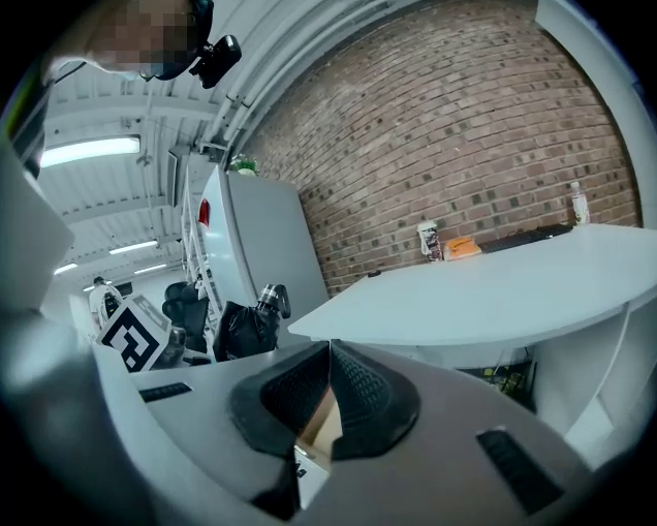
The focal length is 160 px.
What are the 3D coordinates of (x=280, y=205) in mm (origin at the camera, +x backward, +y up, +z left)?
(-886, 349, 289)

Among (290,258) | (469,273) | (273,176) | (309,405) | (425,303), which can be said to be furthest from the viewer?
(273,176)

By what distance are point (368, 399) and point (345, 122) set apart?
117.4 cm

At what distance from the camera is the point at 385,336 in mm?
256

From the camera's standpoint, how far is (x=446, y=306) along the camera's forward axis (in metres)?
0.270

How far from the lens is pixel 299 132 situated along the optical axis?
984mm

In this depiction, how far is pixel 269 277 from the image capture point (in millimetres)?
738

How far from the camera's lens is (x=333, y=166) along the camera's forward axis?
2.933ft

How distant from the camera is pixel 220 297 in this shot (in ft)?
2.931

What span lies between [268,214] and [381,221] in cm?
61.9

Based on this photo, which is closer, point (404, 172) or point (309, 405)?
point (309, 405)

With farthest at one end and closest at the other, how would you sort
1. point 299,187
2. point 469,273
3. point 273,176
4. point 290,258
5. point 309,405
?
point 273,176
point 299,187
point 290,258
point 469,273
point 309,405

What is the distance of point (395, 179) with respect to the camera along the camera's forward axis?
0.704m

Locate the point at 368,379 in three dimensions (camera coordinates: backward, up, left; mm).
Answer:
(-66, -59, -20)

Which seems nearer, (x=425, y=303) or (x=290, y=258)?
(x=425, y=303)

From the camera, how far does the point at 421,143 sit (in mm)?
579

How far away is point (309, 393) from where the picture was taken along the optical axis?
78 millimetres

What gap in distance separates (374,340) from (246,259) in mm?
630

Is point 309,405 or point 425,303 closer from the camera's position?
point 309,405

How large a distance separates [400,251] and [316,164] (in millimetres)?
785

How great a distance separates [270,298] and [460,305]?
0.347m

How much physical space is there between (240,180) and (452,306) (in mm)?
982

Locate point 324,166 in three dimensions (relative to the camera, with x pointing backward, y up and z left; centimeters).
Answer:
(-92.6, 62.9, 2.4)
